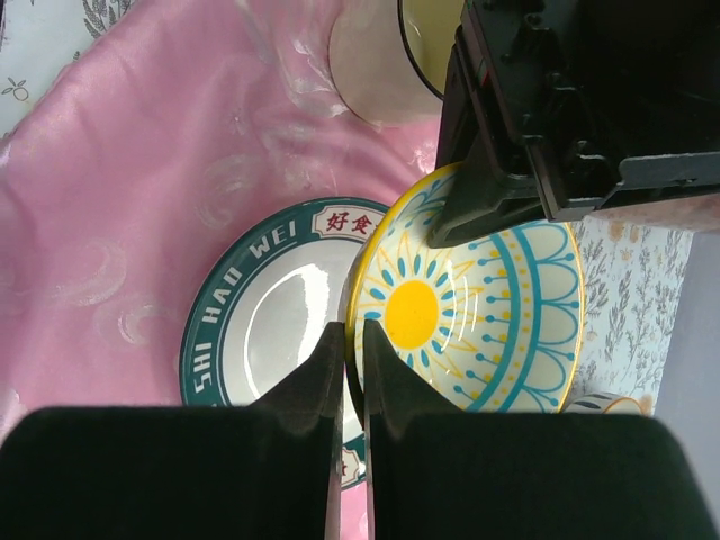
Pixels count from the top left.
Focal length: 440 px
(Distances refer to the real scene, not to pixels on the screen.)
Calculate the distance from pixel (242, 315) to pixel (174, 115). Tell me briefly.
Best guess: 0.116 meters.

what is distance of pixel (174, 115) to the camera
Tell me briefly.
0.223 meters.

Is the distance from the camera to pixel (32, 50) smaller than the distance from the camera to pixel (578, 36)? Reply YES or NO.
NO.

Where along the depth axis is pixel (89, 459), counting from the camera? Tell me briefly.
The depth is 0.031 meters.

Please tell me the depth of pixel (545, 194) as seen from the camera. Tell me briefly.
Maybe 0.106 meters.

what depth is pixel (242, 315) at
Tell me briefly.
0.265 meters.

